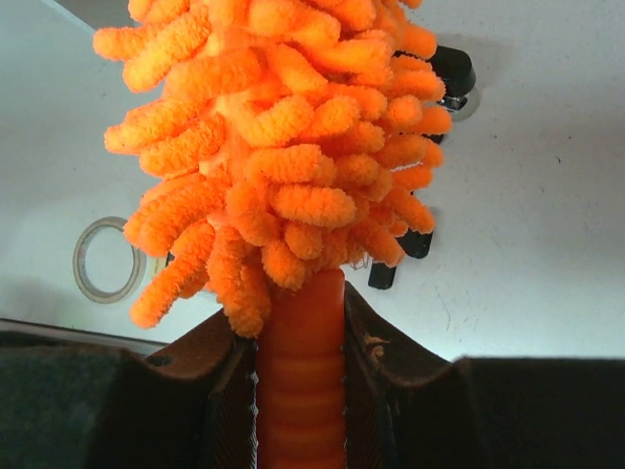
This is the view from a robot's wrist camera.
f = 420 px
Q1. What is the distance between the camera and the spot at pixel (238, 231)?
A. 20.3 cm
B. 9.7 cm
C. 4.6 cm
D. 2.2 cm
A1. B.

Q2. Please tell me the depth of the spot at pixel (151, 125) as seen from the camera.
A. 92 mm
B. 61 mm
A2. A.

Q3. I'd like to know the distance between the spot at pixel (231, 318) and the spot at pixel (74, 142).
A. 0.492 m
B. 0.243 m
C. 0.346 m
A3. A.

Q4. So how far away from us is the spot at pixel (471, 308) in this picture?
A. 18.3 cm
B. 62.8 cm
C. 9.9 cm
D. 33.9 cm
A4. D.

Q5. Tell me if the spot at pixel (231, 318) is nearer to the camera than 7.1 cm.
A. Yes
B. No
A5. B.

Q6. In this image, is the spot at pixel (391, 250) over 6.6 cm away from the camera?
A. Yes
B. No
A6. A.

